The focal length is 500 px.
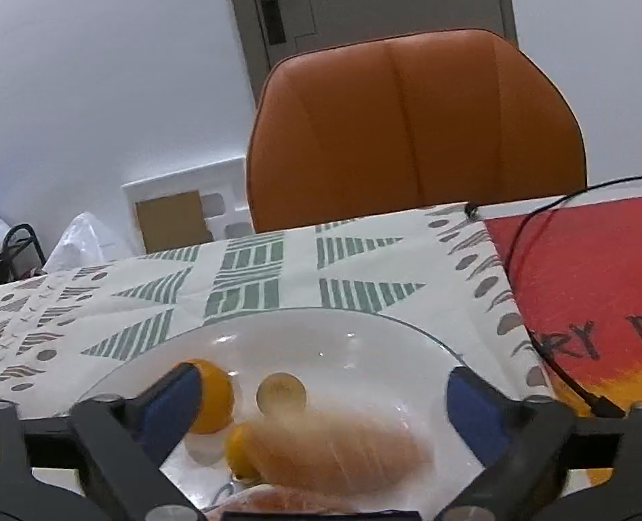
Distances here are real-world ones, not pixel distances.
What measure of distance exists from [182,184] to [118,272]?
1.26 m

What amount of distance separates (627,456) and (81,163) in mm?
1900

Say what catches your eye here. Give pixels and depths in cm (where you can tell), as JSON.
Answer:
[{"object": "blurred pinkish fruit", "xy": [342, 452]}, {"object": "tan fruit", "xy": [282, 392], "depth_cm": 23.9}, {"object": "plate", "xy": [375, 340], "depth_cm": 24.9}, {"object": "black cable", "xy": [568, 379]}]

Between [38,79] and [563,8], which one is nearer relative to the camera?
[563,8]

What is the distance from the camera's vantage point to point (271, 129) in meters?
0.65

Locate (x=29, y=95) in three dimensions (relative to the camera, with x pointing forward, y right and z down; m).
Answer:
(1.569, -1.073, -0.601)

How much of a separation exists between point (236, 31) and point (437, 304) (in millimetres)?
1436

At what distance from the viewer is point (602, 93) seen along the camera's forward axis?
103.0 centimetres

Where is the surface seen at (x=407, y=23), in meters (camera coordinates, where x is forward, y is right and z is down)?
(1.461, 0.272, -0.748)

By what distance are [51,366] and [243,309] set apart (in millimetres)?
157

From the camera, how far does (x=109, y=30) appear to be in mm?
1478

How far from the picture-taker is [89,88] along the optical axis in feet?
5.13

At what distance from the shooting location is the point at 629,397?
0.714ft

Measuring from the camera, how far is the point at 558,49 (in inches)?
47.15

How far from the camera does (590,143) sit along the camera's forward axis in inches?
45.56

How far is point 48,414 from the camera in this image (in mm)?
283

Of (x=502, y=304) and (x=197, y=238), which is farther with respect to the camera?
(x=197, y=238)

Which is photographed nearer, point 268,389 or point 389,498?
point 389,498
